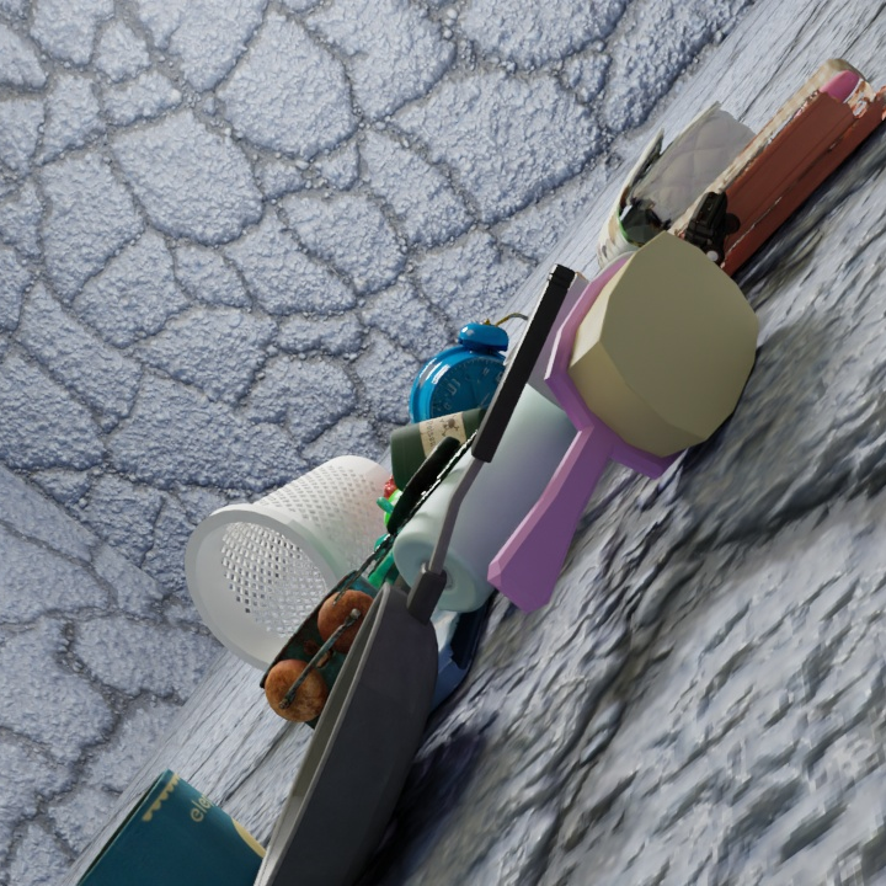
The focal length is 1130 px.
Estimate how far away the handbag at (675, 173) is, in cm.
96.3
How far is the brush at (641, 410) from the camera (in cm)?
53.7
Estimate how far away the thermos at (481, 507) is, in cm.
72.4
